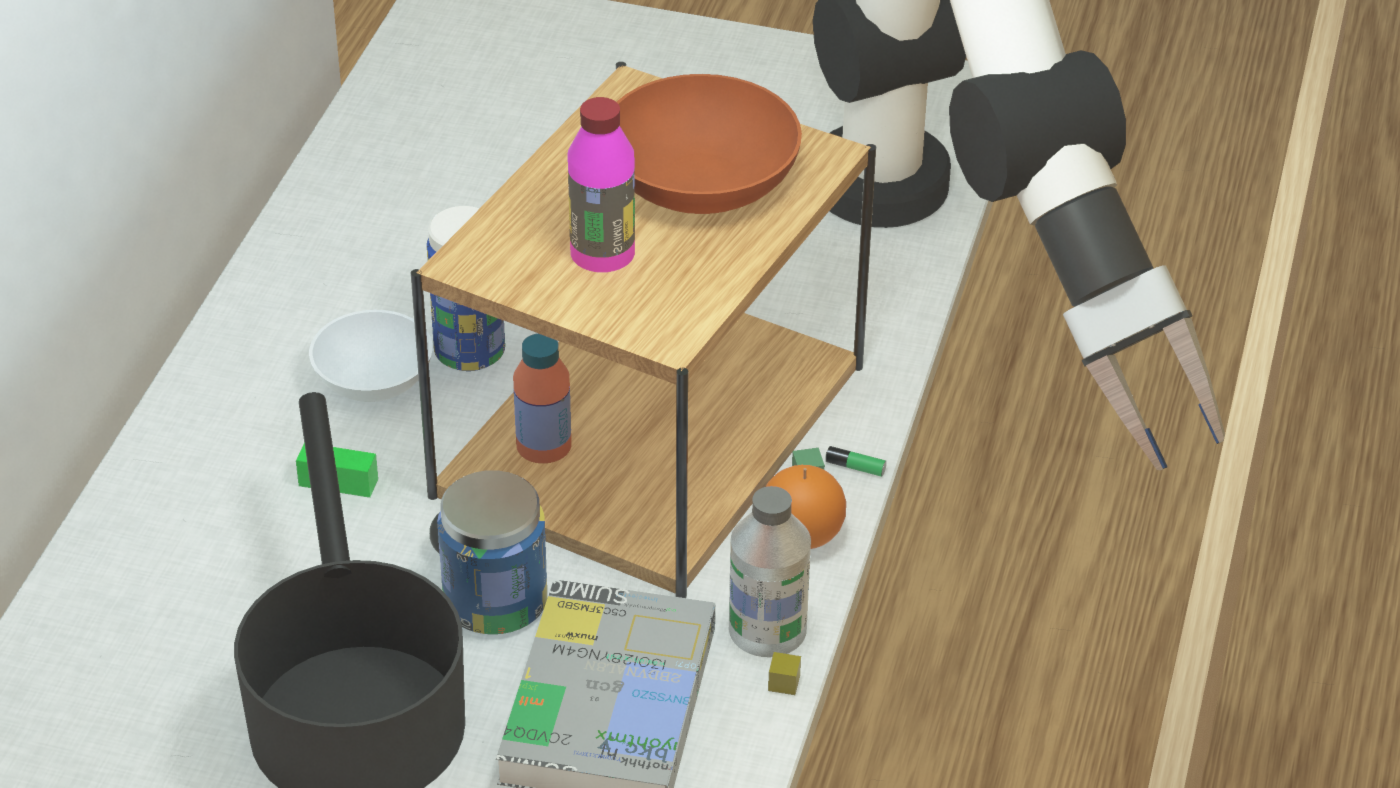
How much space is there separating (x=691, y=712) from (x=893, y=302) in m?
0.53

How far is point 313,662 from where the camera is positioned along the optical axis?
225.9 centimetres

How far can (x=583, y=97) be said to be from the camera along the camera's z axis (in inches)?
111.18

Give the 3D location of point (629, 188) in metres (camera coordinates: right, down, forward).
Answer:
(-0.054, -0.157, 2.206)

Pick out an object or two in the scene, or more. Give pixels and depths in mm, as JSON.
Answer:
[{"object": "bottle", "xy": [601, 190], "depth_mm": 2192}]

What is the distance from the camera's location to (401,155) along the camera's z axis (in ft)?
9.03

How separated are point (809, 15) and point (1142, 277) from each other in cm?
221.5

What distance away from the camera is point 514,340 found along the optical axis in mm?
2553

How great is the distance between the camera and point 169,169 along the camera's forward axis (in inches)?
107.13

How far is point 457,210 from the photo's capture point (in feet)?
8.07

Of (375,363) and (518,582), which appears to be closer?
(518,582)

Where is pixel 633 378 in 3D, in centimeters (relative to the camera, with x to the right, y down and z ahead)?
(-5.7, -1.3, 249.3)

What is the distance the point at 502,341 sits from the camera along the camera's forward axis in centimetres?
252.0

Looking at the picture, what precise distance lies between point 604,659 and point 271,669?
0.845 feet

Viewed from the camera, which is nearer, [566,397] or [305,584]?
[305,584]

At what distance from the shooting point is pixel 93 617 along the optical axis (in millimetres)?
2299

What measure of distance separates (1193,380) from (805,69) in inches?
28.82

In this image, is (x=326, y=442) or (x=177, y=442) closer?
(x=326, y=442)
